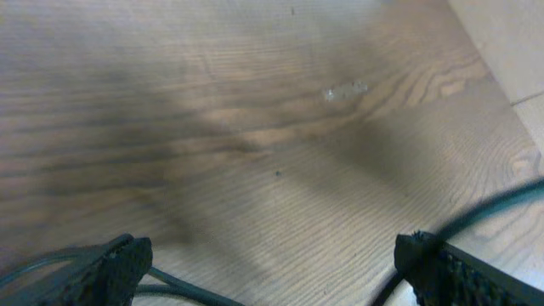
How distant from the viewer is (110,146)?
0.188m

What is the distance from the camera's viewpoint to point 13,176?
15.8 centimetres

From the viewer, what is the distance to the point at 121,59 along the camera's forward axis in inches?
8.40

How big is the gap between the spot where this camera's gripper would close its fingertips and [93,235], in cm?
13.1

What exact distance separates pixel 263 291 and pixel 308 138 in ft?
0.479

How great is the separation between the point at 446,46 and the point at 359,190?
451mm

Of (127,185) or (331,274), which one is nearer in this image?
(127,185)

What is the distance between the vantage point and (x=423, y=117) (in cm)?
40.9

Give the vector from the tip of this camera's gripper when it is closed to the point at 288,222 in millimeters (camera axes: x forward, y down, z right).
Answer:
(141, 25, 13)

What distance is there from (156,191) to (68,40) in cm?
12.9

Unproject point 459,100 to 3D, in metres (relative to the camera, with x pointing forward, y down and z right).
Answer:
(0.494, -0.095, 0.334)

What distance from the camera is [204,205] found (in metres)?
0.206

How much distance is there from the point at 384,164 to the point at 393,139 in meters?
0.044

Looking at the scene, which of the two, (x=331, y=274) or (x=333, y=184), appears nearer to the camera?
(x=331, y=274)

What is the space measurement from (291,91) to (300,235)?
0.146 m

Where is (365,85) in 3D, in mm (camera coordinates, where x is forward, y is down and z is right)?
(364, -90, 120)

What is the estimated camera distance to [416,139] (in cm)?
37.8

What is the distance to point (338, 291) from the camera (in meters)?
0.236

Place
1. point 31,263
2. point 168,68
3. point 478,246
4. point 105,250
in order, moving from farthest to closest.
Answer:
1. point 478,246
2. point 168,68
3. point 31,263
4. point 105,250

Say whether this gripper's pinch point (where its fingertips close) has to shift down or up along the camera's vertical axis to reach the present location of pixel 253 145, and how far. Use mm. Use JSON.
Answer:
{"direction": "up", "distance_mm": 41}

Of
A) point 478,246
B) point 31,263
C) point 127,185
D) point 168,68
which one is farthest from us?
point 478,246

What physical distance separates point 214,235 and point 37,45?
0.591 feet

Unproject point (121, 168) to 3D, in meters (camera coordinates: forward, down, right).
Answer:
(0.187, 0.010, -0.104)

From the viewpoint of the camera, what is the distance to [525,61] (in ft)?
1.908

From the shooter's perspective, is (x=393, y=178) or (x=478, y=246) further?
(x=478, y=246)

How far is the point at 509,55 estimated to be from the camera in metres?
0.599

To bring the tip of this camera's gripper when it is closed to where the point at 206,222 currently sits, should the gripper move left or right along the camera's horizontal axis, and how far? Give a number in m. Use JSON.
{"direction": "left", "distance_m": 0.049}
